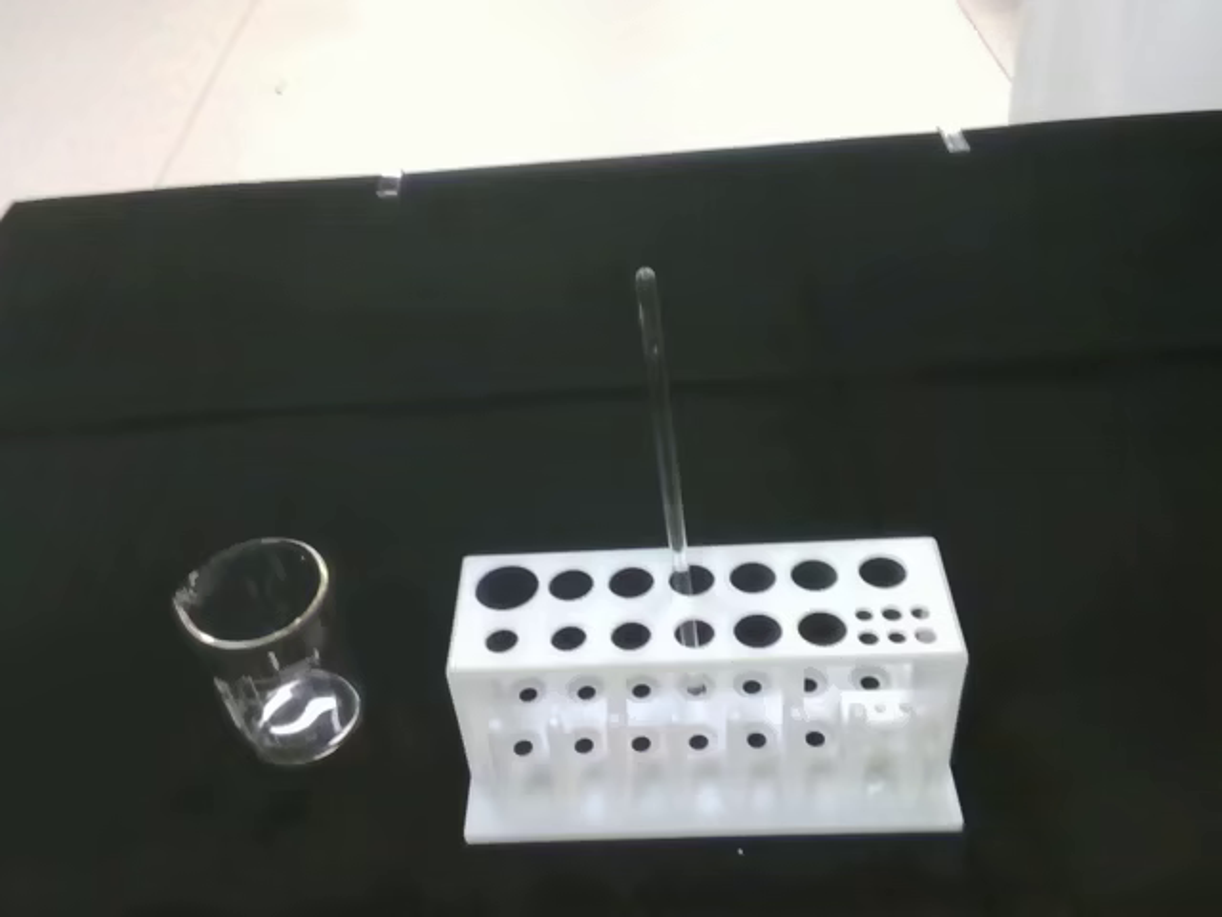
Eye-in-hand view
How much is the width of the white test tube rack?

13.3cm.

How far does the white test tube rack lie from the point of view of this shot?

52.9cm.

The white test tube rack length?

22.8cm.

